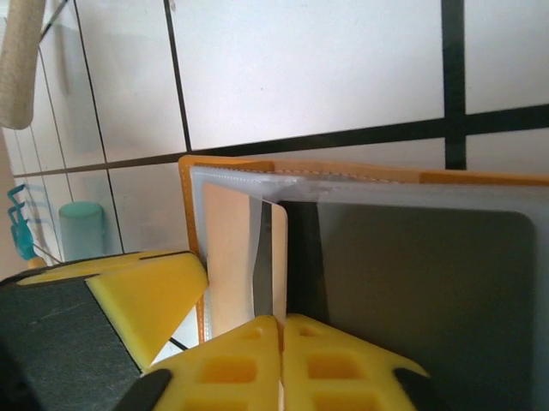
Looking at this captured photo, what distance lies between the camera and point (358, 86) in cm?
7.8

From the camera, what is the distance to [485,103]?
0.200 feet

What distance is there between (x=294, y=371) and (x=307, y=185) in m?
0.040

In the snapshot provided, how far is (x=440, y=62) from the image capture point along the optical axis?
0.065 meters

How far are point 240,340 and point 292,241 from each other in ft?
0.088

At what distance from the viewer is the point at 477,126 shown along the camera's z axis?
6.3 cm

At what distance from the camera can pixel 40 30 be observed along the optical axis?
208 mm

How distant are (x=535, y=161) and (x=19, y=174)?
0.560 meters

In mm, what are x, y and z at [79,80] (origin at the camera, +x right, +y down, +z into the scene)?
(-123, -81, 212)

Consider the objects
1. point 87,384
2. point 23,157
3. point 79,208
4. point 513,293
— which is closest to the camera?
point 513,293

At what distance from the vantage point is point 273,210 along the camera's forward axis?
0.279 feet

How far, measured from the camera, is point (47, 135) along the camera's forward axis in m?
0.301

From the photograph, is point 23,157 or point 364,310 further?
point 23,157

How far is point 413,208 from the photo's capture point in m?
0.063

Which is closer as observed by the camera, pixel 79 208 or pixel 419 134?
pixel 419 134

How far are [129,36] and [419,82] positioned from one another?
0.453ft

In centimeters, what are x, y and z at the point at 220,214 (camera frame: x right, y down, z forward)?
(-1.8, 0.2, 11.4)

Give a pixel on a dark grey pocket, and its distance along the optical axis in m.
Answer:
(412,282), 0.066 m
